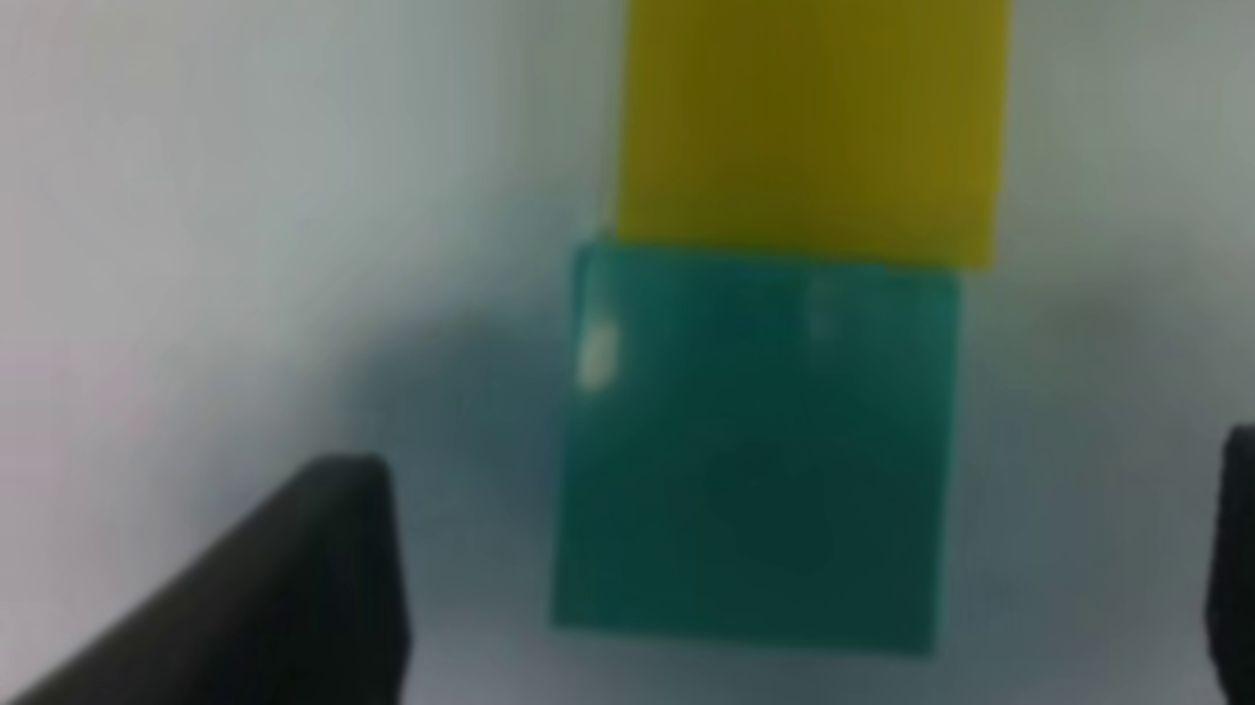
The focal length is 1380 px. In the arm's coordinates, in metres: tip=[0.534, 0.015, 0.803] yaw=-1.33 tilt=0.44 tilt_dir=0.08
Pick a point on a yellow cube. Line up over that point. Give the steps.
Yellow cube: pixel (816, 51)
Going straight down, the gripper lands at: (762, 475)
Offset right in the image ≈ 0.006 m
Offset up in the image ≈ 0.043 m
Image right, in the arm's axes = (cos(yaw), sin(yaw)) = (cos(-1.33), sin(-1.33)) = (0.238, -0.971)
Image up, in the arm's axes = (-sin(yaw), cos(yaw)) = (0.971, 0.238)
Move = offset right * image right + offset up * image up = 0.006 * (0.238, -0.971) + 0.043 * (0.971, 0.238) = (0.043, 0.004) m
Target = tip + move = (0.534, 0.015) + (0.043, 0.004) = (0.577, 0.019) m
Distance to move = sqrt(0.043^2 + 0.004^2) = 0.043 m
Lined up to begin with (within 0.02 m)? 0.043 >= 0.02, so no
